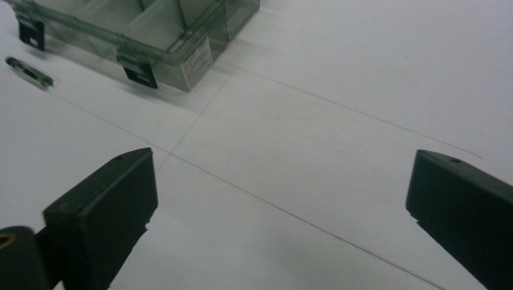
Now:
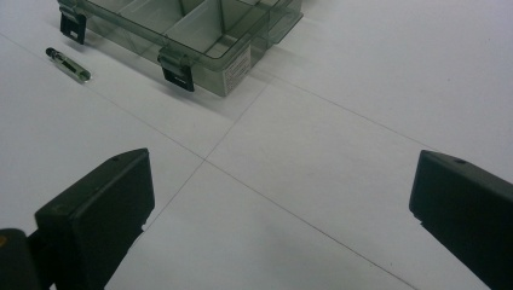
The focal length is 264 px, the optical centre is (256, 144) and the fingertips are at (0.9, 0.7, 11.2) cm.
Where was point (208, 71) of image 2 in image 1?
[168, 67]
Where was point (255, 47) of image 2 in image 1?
[215, 40]
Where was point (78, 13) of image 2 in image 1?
[34, 20]
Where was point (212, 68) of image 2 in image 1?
[170, 63]
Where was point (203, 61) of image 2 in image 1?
[162, 57]
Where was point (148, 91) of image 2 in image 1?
[111, 92]
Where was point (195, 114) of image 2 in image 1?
[160, 110]
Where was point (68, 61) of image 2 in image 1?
[30, 69]
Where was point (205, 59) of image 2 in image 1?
[161, 55]
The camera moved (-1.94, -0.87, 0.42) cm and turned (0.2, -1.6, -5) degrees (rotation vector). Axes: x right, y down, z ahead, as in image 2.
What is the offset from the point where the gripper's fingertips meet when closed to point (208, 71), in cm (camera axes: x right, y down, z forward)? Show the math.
Match in image 1: (168, 67)
Lens distortion: small
Corrected for the turn = (168, 67) rotated by (-0.2, 1.6, 5) degrees = (183, 62)
Parallax in x = 183 − 208 = -25 px
Pixels from centre = 183 − 256 = -73 px
Depth = (focal length × move right − pixels from centre × move ahead) / parallax = (264 × (-1.94) − (-73) × 0.42) / (-25) = (-512.16 − (-30.66)) / (-25) = -481.5 / (-25) = 19.3 cm
Right of the camera = (x − centre x) × depth / focal length = (208 − 256) × 19.3 / 264 = -3.5 cm
Down from the camera = (y − centre y) × depth / focal length = (71 − 144) × 19.3 / 264 = -5.3 cm
From the fingertips = (right, down, depth) − fingertips = (-3.5, -5.3, 19.3) − (0.9, 0.7, 11.2) = (-4.4, -6.0, 8.1) cm
Would closing now pinch that exact spot? no
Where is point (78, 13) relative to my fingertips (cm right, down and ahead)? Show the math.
Match in image 1: (34, 20)
Lens distortion: small
Corrected for the turn = (34, 20) rotated by (-0.2, 1.6, 5) degrees = (58, 6)
Parallax in x = 58 − 78 = -20 px
Pixels from centre = 58 − 256 = -198 px
Depth = (focal length × move right − pixels from centre × move ahead) / parallax = (264 × (-1.94) − (-198) × 0.42) / (-20) = (-512.16 − (-83.16)) / (-20) = -429 / (-20) = 21.4 cm
Right of the camera ≈ -14.6 cm
Down from the camera ≈ -10.7 cm
From the fingertips = (right, down, depth) − fingertips = (-14.6, -10.7, 21.4) − (0.9, 0.7, 11.2) = (-15.5, -11.4, 10.2) cm
Would closing now pinch that exact spot? no
